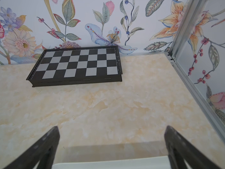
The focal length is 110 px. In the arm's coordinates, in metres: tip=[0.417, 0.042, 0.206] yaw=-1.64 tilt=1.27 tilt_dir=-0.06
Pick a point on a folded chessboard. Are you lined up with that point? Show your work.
Folded chessboard: at (76, 65)
Where the gripper would land, going straight down: (114, 166)
Gap right in the picture ~ -0.138 m
Gap up in the picture ~ 0.264 m
Picture right, in the arm's axes = (cos(yaw), sin(yaw)) = (cos(-1.64), sin(-1.64)) = (-0.069, -0.998)
Picture up, in the arm's axes = (-sin(yaw), cos(yaw)) = (0.998, -0.069)
Move = gap right * picture right + gap up * picture up = -0.138 * (-0.069, -0.998) + 0.264 * (0.998, -0.069) = (0.273, 0.120) m
Goal = tip + move = (0.417, 0.042) + (0.273, 0.120) = (0.690, 0.162) m
Length of the move = sqrt(0.273**2 + 0.120**2) = 0.298 m
Lined up (within 0.02 m)? 0.298 >= 0.02, so no
